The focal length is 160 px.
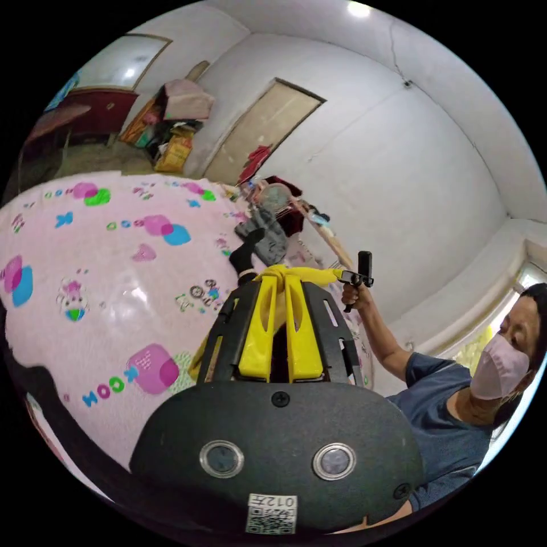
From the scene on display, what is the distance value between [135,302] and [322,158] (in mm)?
1809

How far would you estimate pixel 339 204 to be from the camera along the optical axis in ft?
4.627

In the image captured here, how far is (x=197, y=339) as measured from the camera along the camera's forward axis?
44.5 centimetres

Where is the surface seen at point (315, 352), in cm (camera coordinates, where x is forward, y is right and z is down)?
(6.9, 1.9, 3.5)

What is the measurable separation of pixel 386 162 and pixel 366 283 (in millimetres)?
1498

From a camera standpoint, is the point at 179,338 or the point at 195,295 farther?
the point at 195,295

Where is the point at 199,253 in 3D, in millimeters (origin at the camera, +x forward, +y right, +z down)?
(638, -328, -105)

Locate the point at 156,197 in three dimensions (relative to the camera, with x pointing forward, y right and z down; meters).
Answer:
(0.597, -0.580, -0.392)

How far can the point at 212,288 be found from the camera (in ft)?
1.953

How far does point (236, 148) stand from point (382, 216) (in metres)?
1.933

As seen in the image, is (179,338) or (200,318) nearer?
(179,338)

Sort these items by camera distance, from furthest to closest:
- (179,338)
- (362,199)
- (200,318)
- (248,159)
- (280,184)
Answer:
(248,159) > (362,199) > (280,184) > (200,318) > (179,338)

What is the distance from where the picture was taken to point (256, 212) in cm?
98.9

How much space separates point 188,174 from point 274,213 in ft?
6.788

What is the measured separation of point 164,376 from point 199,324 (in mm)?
203

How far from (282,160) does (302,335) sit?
191.3cm

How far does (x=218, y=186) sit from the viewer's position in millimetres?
1058

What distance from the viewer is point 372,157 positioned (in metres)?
1.104

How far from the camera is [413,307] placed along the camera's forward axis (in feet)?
4.502

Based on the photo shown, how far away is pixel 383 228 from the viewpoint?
130.4 centimetres

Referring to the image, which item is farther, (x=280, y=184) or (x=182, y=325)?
(x=280, y=184)

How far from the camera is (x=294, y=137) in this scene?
1327mm

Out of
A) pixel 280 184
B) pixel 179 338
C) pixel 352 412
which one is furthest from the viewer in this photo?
pixel 280 184
